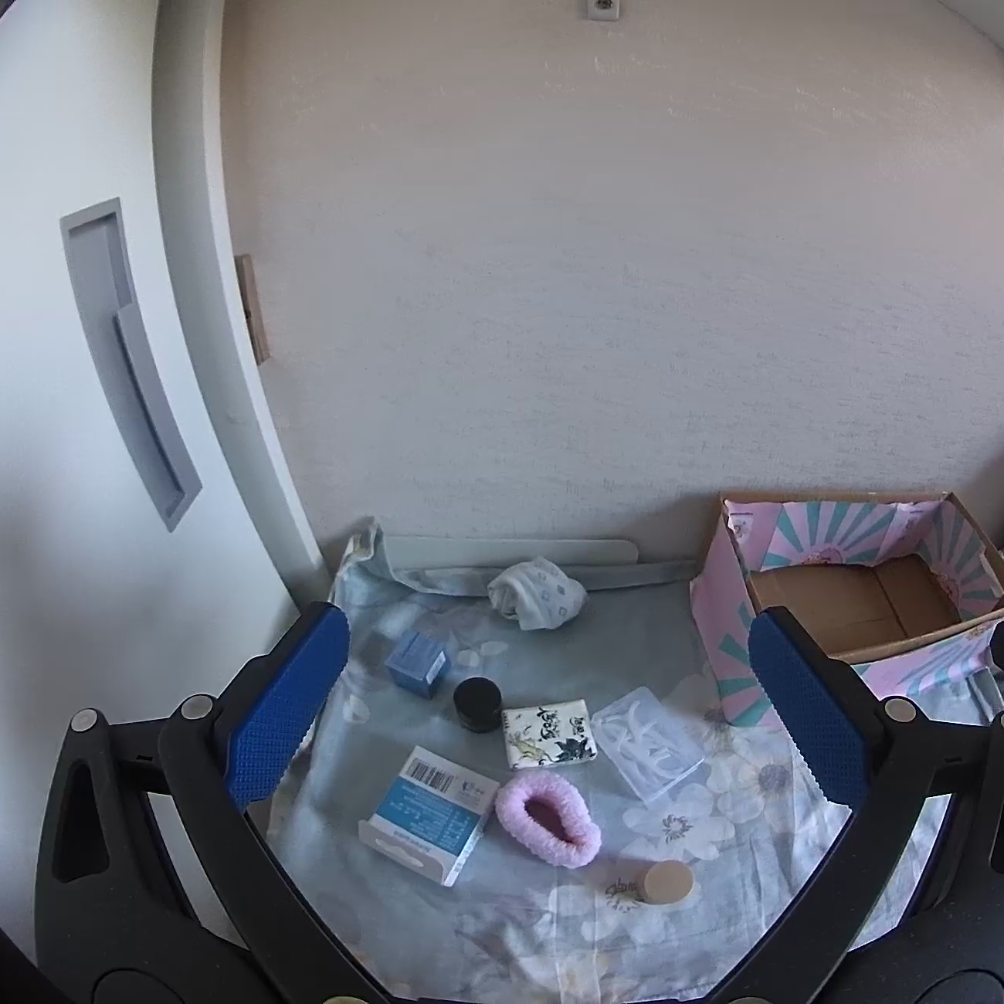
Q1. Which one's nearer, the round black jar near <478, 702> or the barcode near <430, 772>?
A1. barcode

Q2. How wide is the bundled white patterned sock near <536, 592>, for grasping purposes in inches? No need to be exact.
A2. 3

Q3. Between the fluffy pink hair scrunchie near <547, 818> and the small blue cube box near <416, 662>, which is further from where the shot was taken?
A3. small blue cube box

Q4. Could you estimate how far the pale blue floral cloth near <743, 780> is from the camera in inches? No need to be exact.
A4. 11

